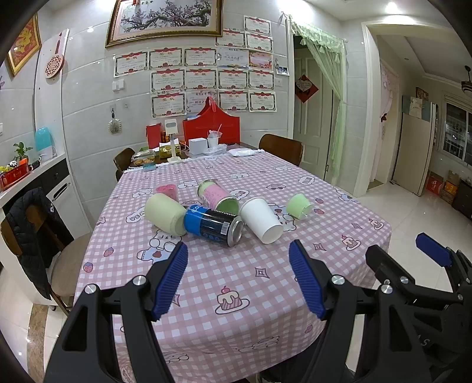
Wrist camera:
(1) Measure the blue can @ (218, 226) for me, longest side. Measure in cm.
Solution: about 12.3 centimeters
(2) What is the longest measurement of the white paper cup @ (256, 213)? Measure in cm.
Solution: about 10.5 centimeters
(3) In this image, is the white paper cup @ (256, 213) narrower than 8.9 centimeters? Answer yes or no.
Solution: yes
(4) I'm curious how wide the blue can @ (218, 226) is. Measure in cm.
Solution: about 5.9 centimeters
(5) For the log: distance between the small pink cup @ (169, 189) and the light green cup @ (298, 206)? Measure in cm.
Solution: about 33.4 centimeters
